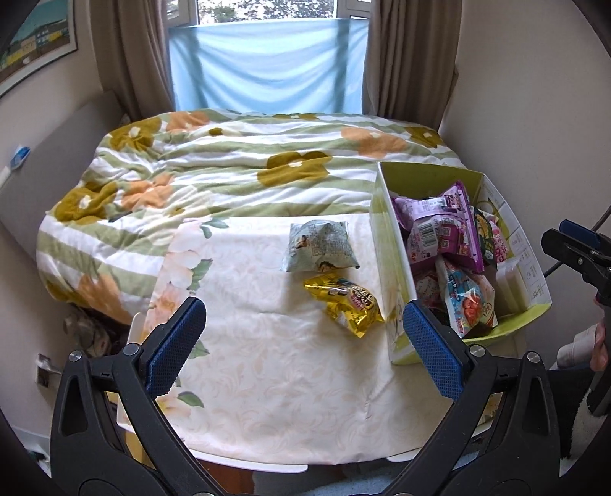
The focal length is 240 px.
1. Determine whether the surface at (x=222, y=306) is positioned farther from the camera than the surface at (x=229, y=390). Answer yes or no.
yes
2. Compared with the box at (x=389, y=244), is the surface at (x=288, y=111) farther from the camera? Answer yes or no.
yes
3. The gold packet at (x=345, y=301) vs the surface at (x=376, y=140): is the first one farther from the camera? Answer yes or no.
no
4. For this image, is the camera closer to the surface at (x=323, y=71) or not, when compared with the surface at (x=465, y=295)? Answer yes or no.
no
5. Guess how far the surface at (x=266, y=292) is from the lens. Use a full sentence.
The range from the camera to the surface at (x=266, y=292) is 363 millimetres.
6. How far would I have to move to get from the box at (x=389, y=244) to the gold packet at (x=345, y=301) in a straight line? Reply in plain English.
Straight-line distance, the box at (x=389, y=244) to the gold packet at (x=345, y=301): 99 millimetres.
